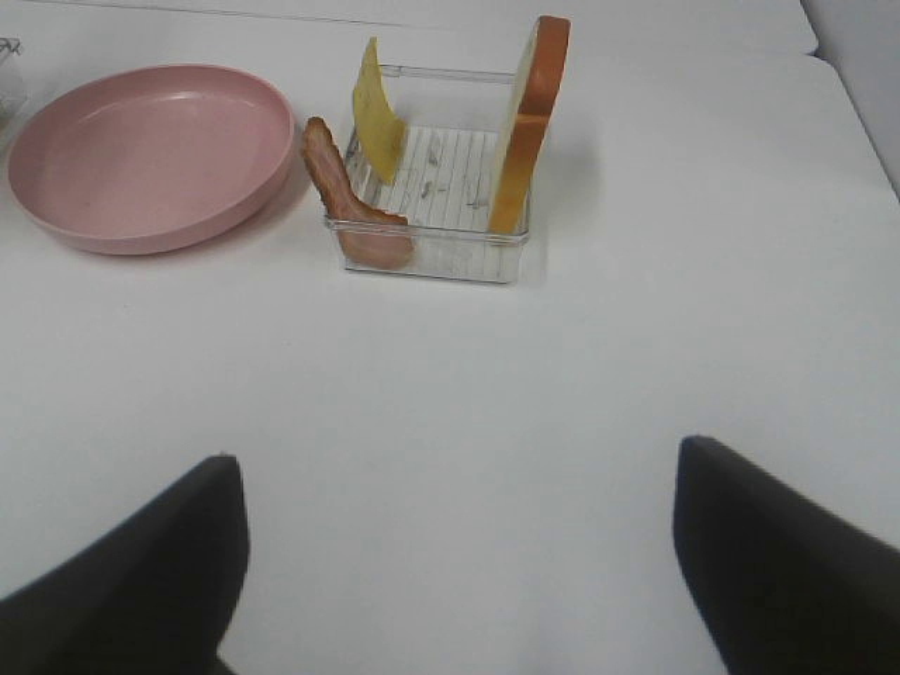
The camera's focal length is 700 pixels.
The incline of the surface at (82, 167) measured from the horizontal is 4 degrees.
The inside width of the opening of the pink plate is 19.6 cm.
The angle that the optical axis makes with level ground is 52 degrees.
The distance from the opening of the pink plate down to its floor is 2.5 cm.
